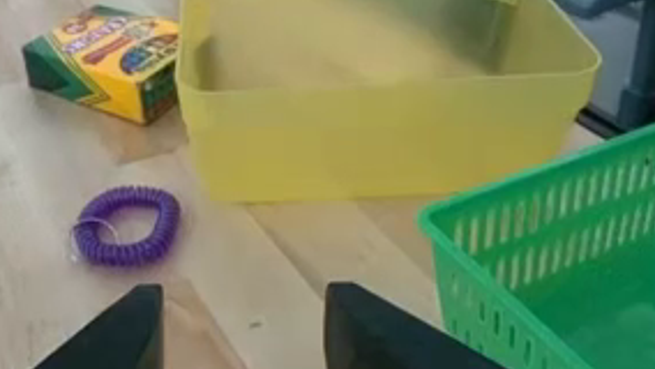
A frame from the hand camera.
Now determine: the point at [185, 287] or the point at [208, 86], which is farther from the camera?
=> The point at [208, 86]
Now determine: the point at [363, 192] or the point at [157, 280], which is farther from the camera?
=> The point at [363, 192]
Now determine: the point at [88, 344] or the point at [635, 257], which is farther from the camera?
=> The point at [635, 257]
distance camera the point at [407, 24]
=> About 0.449 meters
